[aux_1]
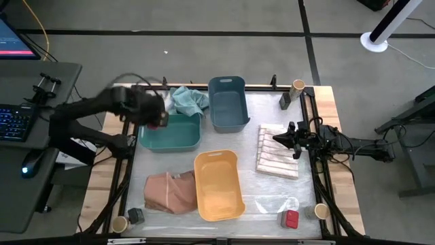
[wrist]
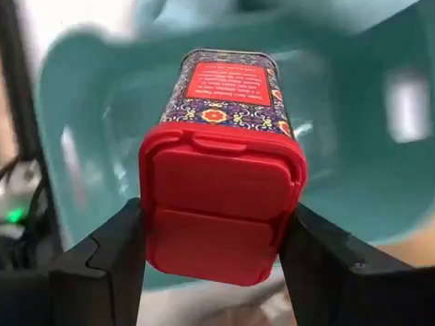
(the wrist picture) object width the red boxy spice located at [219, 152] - 0.05 meters
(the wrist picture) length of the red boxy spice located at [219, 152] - 0.09 meters
